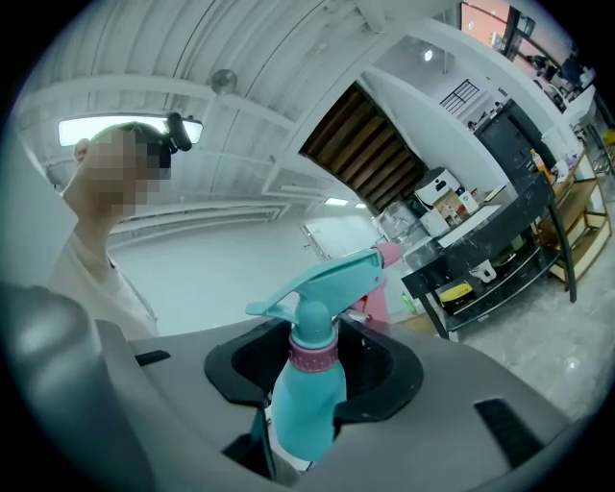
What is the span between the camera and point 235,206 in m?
1.84

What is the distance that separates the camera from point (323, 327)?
3.45 inches

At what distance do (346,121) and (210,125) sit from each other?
1.74 m

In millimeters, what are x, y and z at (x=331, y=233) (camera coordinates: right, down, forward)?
(437, -282, 3712)

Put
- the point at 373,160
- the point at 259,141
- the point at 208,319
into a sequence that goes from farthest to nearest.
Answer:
the point at 373,160
the point at 259,141
the point at 208,319

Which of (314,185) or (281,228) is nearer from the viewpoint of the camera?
(281,228)

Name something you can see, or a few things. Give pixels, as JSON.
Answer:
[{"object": "teal spray bottle", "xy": [305, 407]}]

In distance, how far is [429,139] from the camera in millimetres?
1363

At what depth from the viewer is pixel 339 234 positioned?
3.97 metres

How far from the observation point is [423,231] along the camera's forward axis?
5.644 feet

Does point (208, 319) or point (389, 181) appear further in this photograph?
point (389, 181)

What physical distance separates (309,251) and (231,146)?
221.2cm

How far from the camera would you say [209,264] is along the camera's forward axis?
1.66 m

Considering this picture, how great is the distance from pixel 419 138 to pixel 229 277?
3359 mm

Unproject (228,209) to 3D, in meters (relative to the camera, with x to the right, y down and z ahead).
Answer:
(-1.217, -0.510, 1.857)

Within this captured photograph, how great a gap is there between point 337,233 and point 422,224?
2.37 metres

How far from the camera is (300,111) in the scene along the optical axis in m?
1.45

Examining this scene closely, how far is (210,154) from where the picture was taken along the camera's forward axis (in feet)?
3.81
